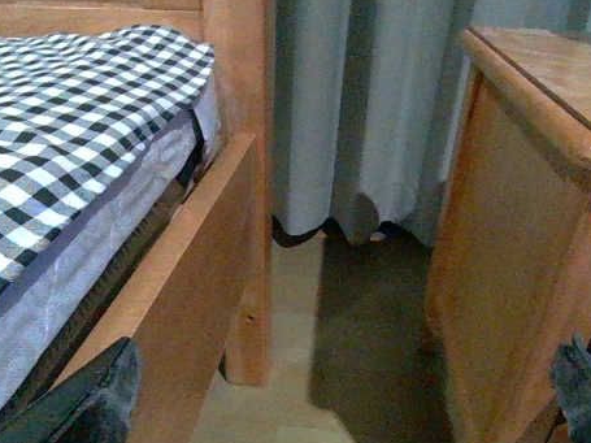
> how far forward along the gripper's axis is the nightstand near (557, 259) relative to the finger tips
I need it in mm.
229 millimetres
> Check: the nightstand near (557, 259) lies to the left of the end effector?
No
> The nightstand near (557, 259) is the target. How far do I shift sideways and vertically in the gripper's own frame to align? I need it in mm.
172 millimetres right, 114 millimetres down
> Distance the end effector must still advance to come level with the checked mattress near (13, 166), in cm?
14.9 centimetres
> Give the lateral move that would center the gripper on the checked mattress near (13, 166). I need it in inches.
5.5 inches left
